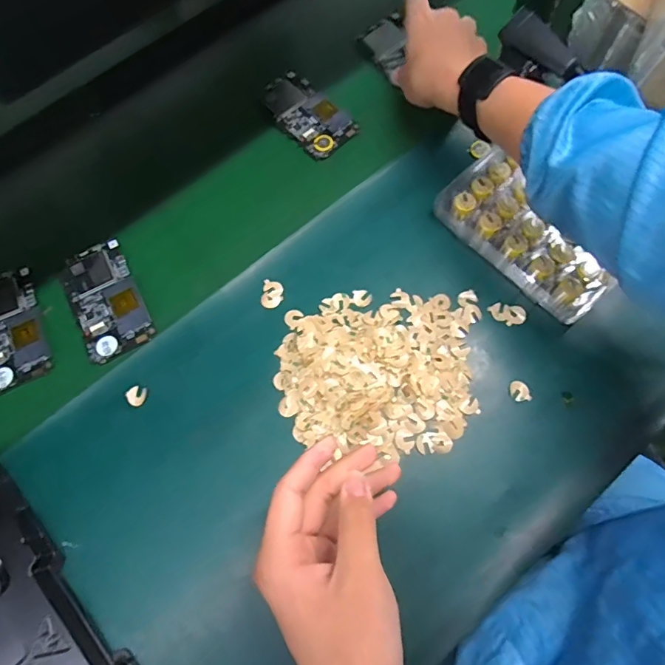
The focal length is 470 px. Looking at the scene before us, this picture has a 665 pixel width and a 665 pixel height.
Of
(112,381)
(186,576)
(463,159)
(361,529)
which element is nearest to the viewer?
(361,529)

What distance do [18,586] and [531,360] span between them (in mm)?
467

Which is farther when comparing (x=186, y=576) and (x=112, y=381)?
(x=112, y=381)

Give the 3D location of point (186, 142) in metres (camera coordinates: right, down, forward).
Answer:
(-0.247, -0.321, 0.795)

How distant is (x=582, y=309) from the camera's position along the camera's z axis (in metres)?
0.42

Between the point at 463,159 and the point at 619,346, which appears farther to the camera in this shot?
the point at 463,159

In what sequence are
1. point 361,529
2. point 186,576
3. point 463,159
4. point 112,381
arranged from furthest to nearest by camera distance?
point 463,159 > point 112,381 > point 186,576 > point 361,529

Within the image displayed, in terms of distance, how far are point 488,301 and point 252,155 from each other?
0.30 m

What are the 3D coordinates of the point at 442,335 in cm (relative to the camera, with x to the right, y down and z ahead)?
(10.2, 0.3, 43.6)

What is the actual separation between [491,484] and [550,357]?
0.423ft

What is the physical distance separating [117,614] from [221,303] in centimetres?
27.2

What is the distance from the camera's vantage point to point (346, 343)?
16.83 inches

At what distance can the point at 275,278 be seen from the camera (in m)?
0.46

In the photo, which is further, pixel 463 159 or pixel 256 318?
pixel 463 159

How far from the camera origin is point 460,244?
46.7 cm

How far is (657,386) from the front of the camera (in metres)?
0.42

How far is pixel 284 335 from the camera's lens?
44.1 cm

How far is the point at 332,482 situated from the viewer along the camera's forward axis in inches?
12.40

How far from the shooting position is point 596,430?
0.41m

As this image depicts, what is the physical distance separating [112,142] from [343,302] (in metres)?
0.53

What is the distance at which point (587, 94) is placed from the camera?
0.32 m

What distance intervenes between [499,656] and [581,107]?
15.00 inches

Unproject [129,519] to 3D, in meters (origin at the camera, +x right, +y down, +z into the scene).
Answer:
(-0.169, 0.156, 0.392)
